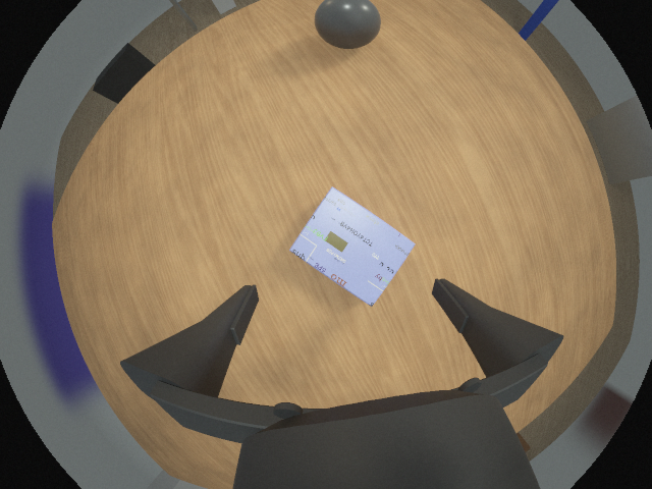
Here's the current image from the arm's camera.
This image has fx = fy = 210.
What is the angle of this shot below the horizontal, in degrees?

84°

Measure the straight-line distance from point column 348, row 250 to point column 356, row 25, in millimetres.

169 mm

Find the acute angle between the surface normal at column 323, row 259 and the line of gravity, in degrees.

0°

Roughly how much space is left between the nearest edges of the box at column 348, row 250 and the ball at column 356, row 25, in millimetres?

128 mm

